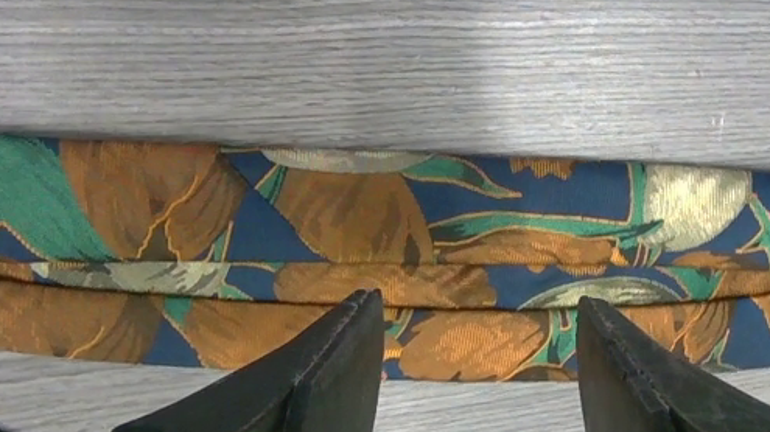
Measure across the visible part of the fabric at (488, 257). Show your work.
Physical size ≈ 7.0 cm
Edge pixels: (487, 380), (489, 157)
Size in the image = √((489 - 487)² + (380 - 157)²) = 223 px
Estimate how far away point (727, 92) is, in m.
0.206
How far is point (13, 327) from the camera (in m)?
0.168
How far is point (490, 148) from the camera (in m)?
0.194
